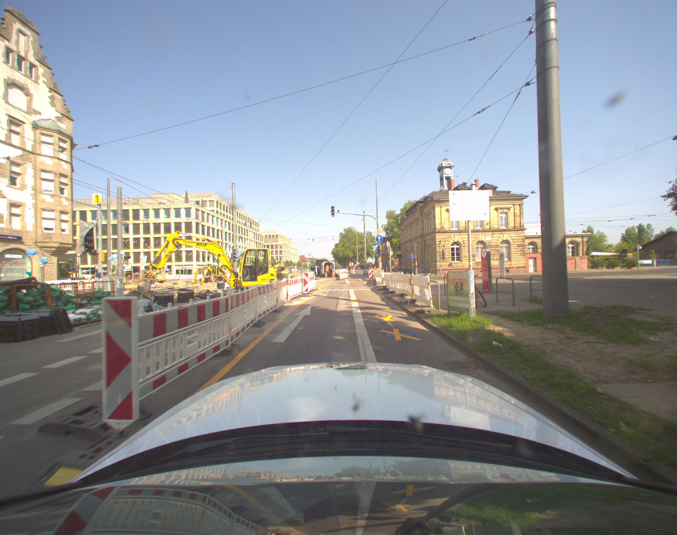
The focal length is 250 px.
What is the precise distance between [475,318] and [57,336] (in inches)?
377

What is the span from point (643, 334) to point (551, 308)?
4.70 ft

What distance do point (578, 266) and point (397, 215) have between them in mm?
47797

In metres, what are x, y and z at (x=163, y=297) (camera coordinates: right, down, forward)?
(-7.30, 1.26, 10.30)

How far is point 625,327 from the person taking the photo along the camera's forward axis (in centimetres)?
473

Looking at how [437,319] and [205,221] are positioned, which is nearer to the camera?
[437,319]

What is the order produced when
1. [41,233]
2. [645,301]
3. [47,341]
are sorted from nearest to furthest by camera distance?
[47,341] → [645,301] → [41,233]

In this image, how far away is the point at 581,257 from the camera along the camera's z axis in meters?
34.5

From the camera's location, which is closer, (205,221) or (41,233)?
(41,233)

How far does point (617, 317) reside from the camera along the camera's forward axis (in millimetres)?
5506

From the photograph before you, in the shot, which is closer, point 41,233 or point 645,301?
point 645,301

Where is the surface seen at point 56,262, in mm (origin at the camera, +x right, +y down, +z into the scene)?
(-28082, -325, 24787)

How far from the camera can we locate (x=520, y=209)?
34.4 metres

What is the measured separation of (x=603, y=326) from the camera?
4963 mm

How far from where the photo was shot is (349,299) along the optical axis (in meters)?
11.8

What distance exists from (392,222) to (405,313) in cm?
6911

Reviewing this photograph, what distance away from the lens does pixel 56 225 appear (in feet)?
79.1

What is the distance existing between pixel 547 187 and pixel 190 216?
250 ft

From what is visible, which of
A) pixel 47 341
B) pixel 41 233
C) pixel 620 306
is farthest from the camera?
pixel 41 233

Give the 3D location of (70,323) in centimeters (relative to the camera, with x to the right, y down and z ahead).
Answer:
(-682, 143, 633)

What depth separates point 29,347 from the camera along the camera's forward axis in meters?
4.87

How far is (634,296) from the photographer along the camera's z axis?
27.6 ft

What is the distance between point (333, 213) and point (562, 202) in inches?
639
